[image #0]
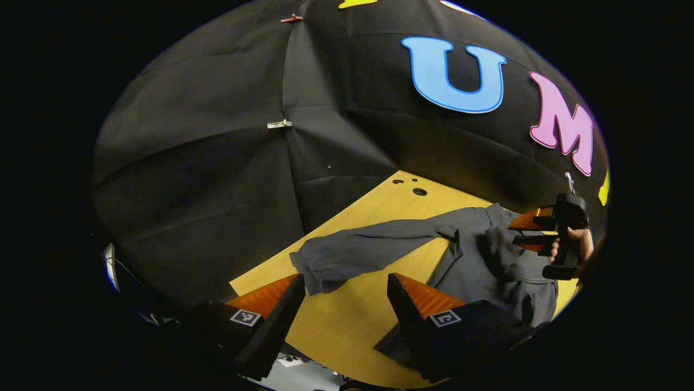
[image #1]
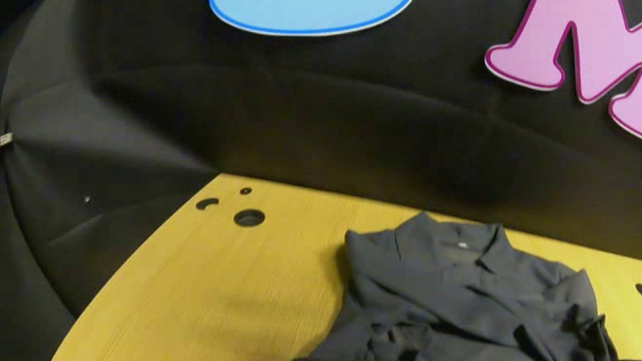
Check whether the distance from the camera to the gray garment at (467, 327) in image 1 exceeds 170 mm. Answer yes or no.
yes
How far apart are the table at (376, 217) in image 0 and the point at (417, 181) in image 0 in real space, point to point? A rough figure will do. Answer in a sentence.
The point at (417, 181) in image 0 lies at a distance from the table at (376, 217) in image 0 of about 315 mm.
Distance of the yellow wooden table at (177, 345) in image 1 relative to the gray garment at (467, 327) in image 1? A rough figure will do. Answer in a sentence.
The gray garment at (467, 327) in image 1 and the yellow wooden table at (177, 345) in image 1 sit about 339 mm from each other.
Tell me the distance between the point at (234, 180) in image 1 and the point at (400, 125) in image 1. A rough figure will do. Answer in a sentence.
The point at (234, 180) in image 1 and the point at (400, 125) in image 1 are 370 mm apart.
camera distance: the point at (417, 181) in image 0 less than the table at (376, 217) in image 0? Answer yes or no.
no
